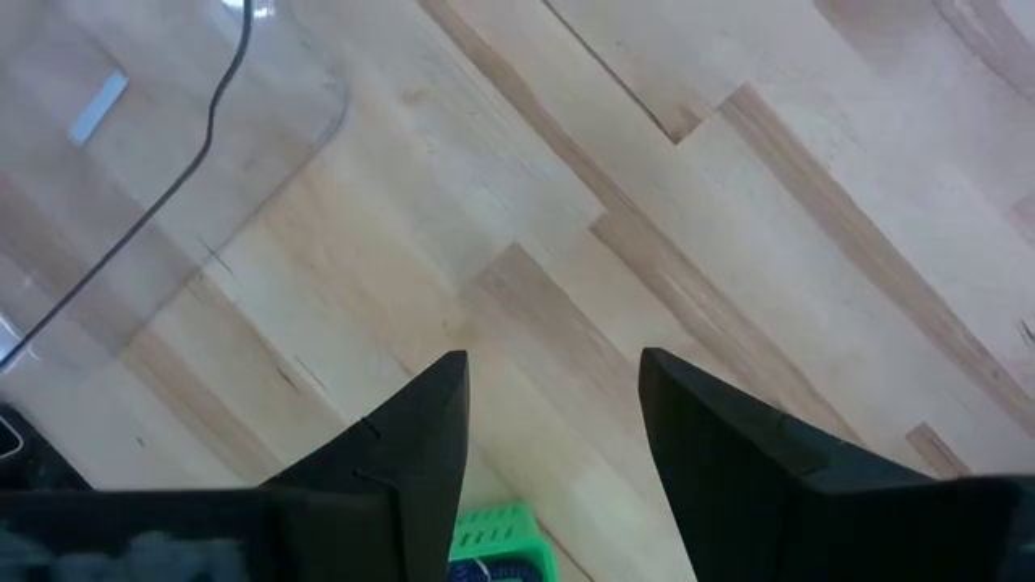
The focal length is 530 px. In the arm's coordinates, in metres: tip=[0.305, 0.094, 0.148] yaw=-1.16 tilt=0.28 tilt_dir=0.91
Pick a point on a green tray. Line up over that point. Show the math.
Green tray: pixel (497, 531)
Spot straight below the gripper: (580, 294)
Offset right in the image ≈ -0.035 m
Offset up in the image ≈ -0.109 m
Image right, in the arm's axes = (cos(yaw), sin(yaw)) = (cos(-1.16), sin(-1.16)) = (0.399, -0.917)
Image up, in the arm's axes = (-sin(yaw), cos(yaw)) = (0.917, 0.399)
Move = offset right × image right + offset up × image up = -0.035 × (0.399, -0.917) + (-0.109) × (0.917, 0.399) = (-0.114, -0.011) m
New position = tip + move = (0.305, 0.094) + (-0.114, -0.011) = (0.191, 0.083) m
Distance to move = √((-0.114)² + (-0.011)²) = 0.115 m
Lined up before moving (within 0.02 m)? 0.115 ≥ 0.02, so no
